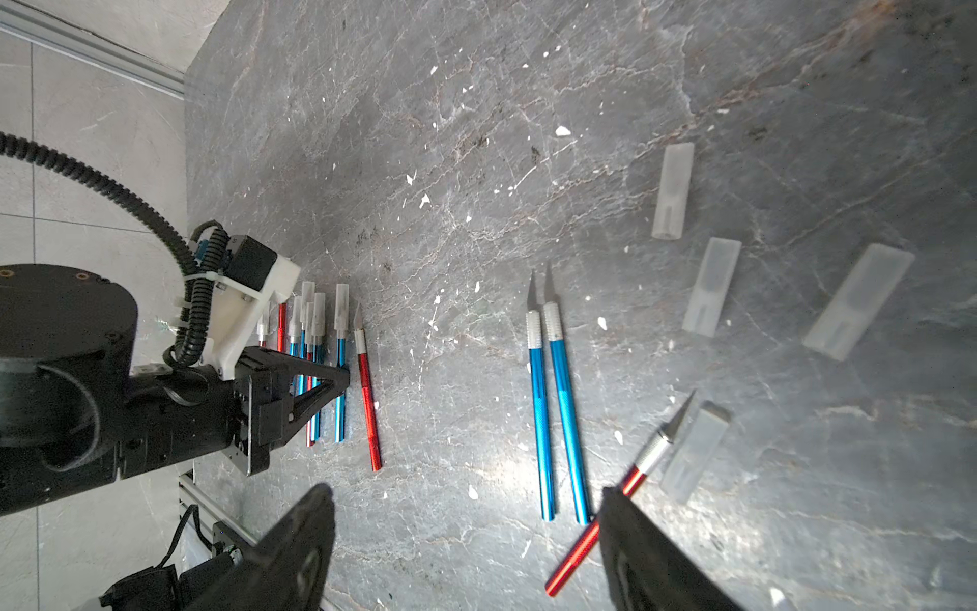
The end effector reaches the bare red knife at pixel (578, 553) with its fingertips after moving 60 mm right, 113 mm down and 51 mm forward.
